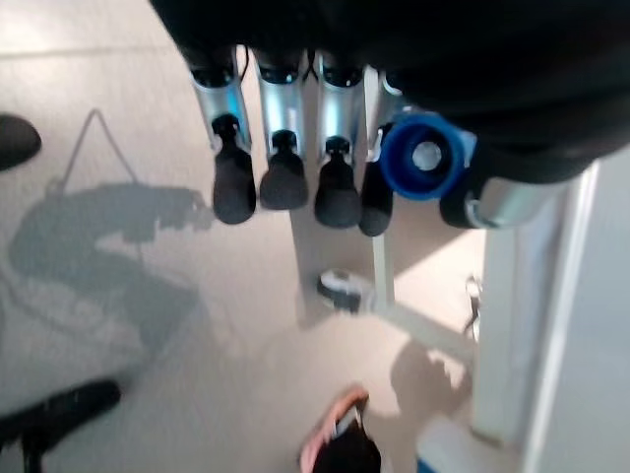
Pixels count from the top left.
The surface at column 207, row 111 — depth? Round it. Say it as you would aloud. twelve centimetres
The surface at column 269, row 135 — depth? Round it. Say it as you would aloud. thirteen centimetres
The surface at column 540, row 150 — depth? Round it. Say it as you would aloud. seven centimetres
